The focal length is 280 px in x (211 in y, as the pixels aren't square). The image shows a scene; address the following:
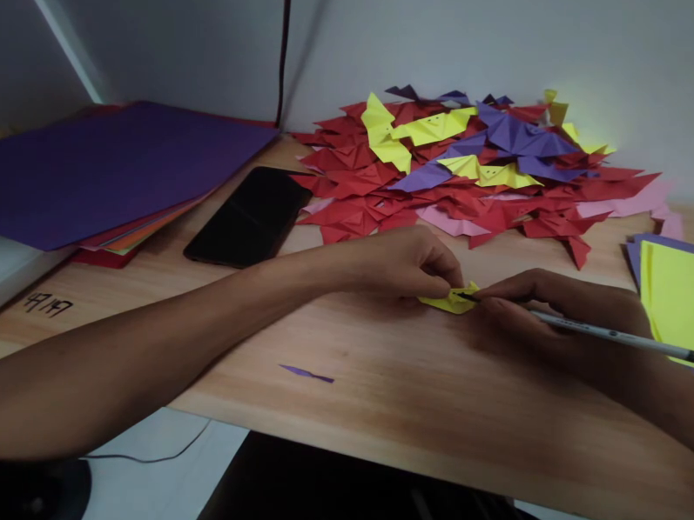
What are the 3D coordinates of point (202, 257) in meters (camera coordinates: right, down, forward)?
(-0.127, -0.003, 0.258)

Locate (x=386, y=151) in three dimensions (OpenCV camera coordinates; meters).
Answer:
(0.040, -0.143, 0.278)

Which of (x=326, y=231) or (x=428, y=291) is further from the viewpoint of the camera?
(x=326, y=231)

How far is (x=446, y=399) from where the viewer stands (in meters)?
0.18

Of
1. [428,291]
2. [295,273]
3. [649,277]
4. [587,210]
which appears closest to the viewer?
[295,273]

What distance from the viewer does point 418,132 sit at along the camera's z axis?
10.39 inches

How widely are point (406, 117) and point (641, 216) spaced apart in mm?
300

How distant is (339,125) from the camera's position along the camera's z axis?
32.9 centimetres

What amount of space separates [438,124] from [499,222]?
138 millimetres

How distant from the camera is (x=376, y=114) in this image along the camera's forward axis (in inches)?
11.03

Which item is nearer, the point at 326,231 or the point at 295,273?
the point at 295,273

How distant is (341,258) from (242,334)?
3.73 inches

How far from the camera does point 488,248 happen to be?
0.881 feet

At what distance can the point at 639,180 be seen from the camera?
0.915ft

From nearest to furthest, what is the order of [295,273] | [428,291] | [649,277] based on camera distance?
[295,273] → [428,291] → [649,277]

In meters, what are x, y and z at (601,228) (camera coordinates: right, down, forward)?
(0.270, -0.044, 0.272)

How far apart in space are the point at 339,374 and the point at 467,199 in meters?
0.24

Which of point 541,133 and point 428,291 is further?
point 541,133

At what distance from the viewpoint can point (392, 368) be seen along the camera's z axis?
0.650ft

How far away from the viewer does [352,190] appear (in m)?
0.28

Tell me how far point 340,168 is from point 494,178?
16.4cm

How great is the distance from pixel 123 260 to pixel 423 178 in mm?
290

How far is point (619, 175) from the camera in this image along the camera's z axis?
27.9 cm
